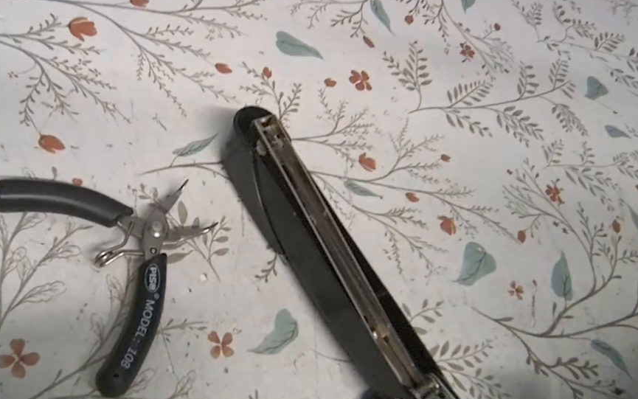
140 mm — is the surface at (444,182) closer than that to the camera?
no
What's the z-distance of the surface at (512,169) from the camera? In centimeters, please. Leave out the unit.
36.3
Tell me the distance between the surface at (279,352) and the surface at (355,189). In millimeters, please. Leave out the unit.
105
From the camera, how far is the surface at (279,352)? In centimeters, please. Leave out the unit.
22.0
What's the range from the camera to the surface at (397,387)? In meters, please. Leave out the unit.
0.210
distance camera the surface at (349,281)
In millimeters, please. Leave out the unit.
224
